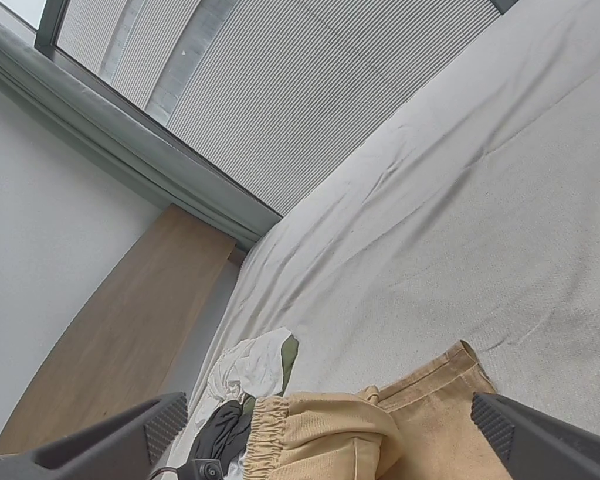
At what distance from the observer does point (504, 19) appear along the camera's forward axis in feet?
2.25

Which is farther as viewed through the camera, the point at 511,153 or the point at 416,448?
the point at 511,153

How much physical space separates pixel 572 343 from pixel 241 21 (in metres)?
1.38

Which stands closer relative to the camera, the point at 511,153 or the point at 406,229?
the point at 511,153

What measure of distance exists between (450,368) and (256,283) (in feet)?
2.86

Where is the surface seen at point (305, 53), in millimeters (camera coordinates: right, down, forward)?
(12, -734, 1090)

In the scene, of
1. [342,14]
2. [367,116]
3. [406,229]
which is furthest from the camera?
[367,116]

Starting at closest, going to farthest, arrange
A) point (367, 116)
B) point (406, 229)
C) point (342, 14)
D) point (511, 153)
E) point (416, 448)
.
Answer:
point (416, 448)
point (511, 153)
point (406, 229)
point (342, 14)
point (367, 116)

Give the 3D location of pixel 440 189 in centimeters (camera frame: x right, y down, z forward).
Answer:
(23.9, -8.7, 48.2)

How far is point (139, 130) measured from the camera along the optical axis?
1.26 metres

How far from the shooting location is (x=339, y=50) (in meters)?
1.06

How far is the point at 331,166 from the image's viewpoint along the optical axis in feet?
4.36

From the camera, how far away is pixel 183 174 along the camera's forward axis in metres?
1.35

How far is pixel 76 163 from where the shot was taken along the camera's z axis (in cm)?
133.8

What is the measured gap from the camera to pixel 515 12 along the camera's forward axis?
0.65m

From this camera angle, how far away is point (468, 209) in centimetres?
39.6

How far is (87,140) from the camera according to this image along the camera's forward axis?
4.258ft

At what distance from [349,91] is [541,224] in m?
1.04

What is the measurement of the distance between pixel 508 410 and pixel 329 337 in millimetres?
464

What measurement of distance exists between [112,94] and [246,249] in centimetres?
105.3

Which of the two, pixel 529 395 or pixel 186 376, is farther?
pixel 186 376

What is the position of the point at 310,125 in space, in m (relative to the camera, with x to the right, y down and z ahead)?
(0.040, -0.490, 1.252)

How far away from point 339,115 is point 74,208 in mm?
1244
